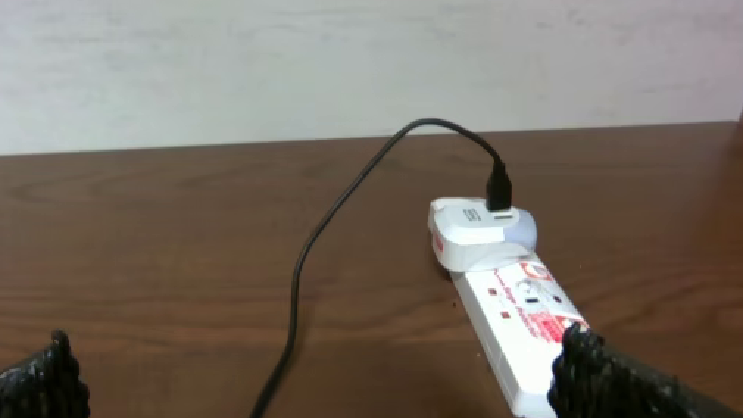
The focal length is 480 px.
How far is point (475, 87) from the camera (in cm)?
58.4
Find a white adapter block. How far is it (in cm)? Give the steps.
Position in the image: (518, 306)
Edges: (485, 354), (577, 313)
Size in the image = √((577 - 485)² + (354 - 313)²) = 101 px
Real size ≈ 6.2 cm
Distance from the camera = focal length × real size / size in the image = 480 × 6.2 / 101 = 29.5 cm
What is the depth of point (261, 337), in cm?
32.5
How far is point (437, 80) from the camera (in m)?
0.579
